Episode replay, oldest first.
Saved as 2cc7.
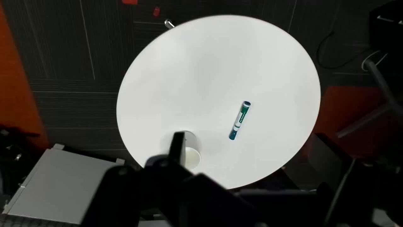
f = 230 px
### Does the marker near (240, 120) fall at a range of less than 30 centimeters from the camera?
No

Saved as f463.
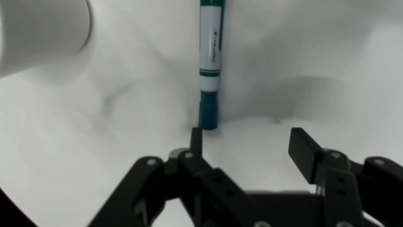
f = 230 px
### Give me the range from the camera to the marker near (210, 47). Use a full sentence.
Looking through the camera, the marker near (210, 47) is about 17 centimeters away.

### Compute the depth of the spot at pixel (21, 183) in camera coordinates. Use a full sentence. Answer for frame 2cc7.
The z-distance from the camera to the spot at pixel (21, 183) is 143 centimeters.

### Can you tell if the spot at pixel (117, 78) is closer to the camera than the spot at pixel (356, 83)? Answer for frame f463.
No

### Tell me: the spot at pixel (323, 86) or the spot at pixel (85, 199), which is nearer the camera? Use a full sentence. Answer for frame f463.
Comparing the spot at pixel (323, 86) with the spot at pixel (85, 199), the nearer to the camera is the spot at pixel (323, 86).

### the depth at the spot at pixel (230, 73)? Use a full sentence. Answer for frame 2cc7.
From the lens, the spot at pixel (230, 73) is about 61 centimeters away.

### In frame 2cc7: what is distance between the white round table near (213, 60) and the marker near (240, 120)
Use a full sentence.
A straight line from the white round table near (213, 60) to the marker near (240, 120) would be 20 centimeters long.

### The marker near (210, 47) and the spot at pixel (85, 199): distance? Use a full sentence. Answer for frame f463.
The Euclidean distance from the marker near (210, 47) to the spot at pixel (85, 199) measures 24 centimeters.

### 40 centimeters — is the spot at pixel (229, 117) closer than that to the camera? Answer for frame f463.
Yes

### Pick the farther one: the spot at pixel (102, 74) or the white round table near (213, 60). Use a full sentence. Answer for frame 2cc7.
Measured from the camera, the farther of the spot at pixel (102, 74) and the white round table near (213, 60) is the spot at pixel (102, 74).

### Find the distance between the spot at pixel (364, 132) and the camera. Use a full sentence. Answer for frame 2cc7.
The distance from the camera to the spot at pixel (364, 132) comes out to 195 centimeters.

